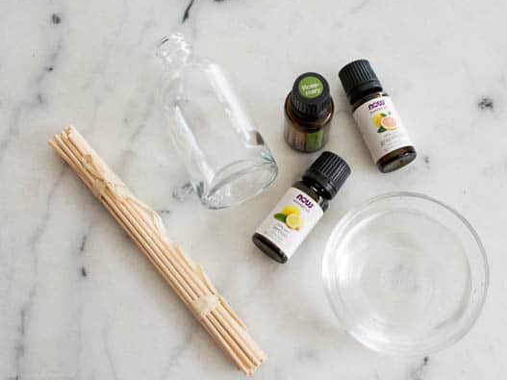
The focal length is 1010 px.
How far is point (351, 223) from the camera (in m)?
0.555
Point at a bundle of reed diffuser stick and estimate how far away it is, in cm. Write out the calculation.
Position in the image: (162, 250)
Edges: (62, 133), (258, 366)
Span in the image = sqrt((258 - 62)^2 + (366 - 133)^2) = 304 px
True span ≈ 16.3 cm
Distance from the camera = focal length * true span / span in the image = 1010 * 16.3 / 304 = 54.2 cm
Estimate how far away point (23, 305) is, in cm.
54.7
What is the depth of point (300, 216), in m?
0.529
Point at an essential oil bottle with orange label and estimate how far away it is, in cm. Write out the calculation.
Position in the image: (376, 117)
Edges: (350, 63), (399, 167)
Span in the image = sqrt((399 - 350)^2 + (167 - 63)^2) = 115 px
True span ≈ 6.3 cm
Distance from the camera = focal length * true span / span in the image = 1010 * 6.3 / 115 = 55.3 cm
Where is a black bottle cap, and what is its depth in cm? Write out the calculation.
Position in the image: (328, 172)
Edges: (309, 166), (346, 178)
Span in the image = sqrt((346 - 309)^2 + (178 - 166)^2) = 39 px
True span ≈ 2.1 cm
Distance from the camera = focal length * true span / span in the image = 1010 * 2.1 / 39 = 54.4 cm
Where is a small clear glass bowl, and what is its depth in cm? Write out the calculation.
Position in the image: (405, 273)
Edges: (334, 229), (476, 317)
Span in the image = sqrt((476 - 334)^2 + (317 - 229)^2) = 167 px
True span ≈ 9.3 cm
Distance from the camera = focal length * true span / span in the image = 1010 * 9.3 / 167 = 56.2 cm
